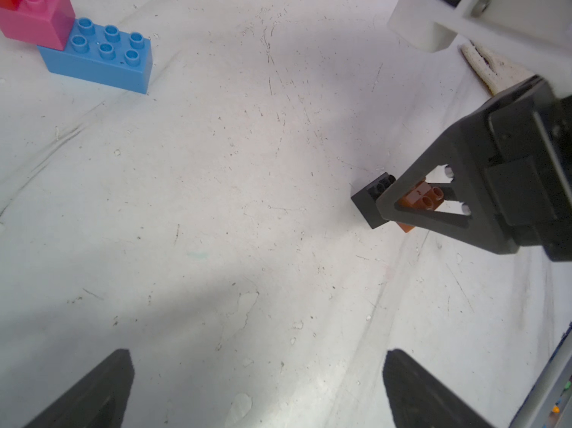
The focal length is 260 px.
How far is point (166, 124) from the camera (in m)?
0.192
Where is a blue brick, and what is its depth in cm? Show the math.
Position in the image: (101, 53)
Opposite edges: (89, 80), (102, 26)
Span in the image = sqrt((102 - 89)**2 + (80 - 26)**2) = 56 px
Real span ~ 3.7 cm
Distance = focal length * real span / span in the image = 260 * 3.7 / 56 = 17.2 cm
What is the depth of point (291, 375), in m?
0.160
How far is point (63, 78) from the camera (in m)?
0.180
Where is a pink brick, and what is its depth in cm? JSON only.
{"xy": [40, 23], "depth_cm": 15.0}
